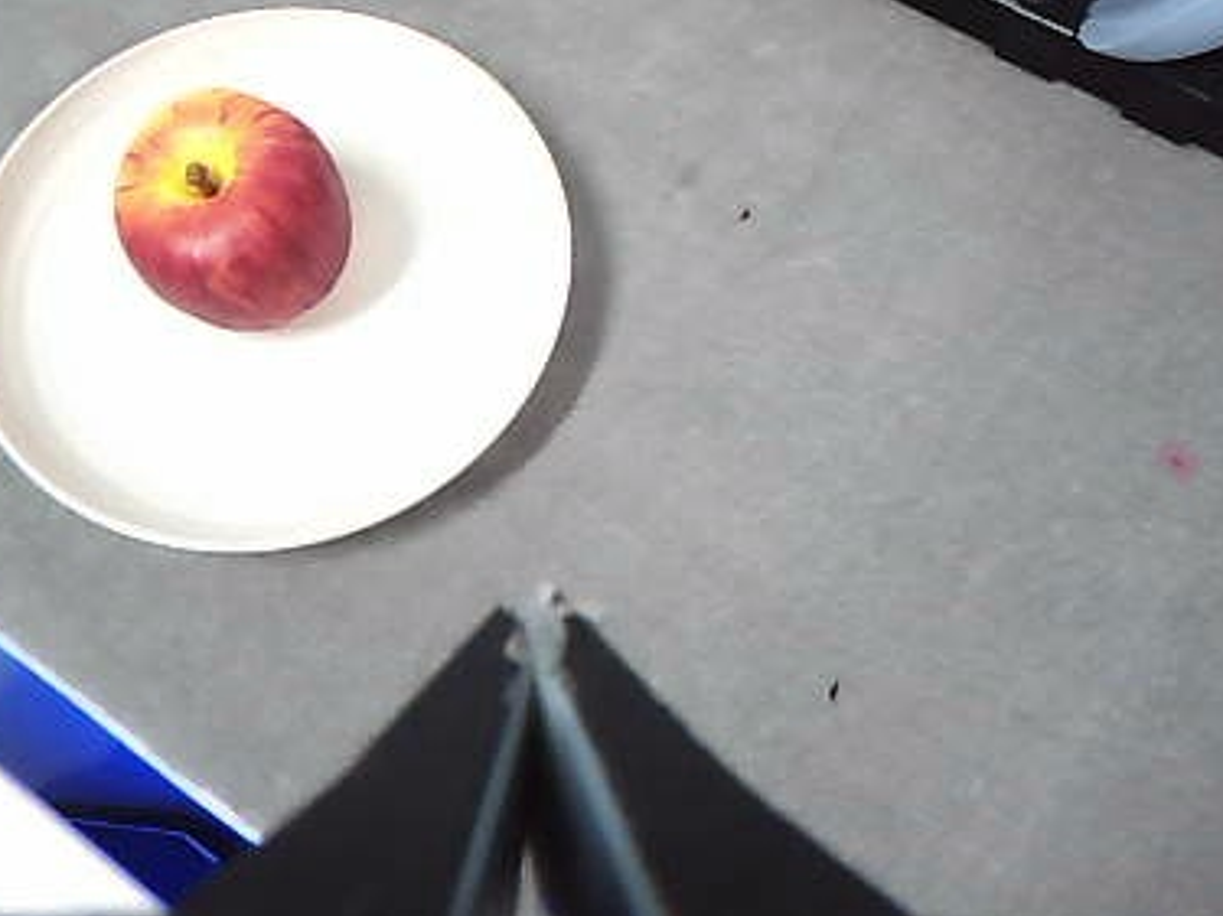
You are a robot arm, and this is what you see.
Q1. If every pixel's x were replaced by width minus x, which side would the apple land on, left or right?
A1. Right

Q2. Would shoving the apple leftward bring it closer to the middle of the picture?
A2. No

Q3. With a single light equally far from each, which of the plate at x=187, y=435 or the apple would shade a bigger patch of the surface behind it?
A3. The plate

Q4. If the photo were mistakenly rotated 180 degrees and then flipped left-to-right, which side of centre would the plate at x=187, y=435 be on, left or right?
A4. Left

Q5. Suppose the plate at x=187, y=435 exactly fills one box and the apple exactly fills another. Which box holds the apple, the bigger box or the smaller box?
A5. The smaller box

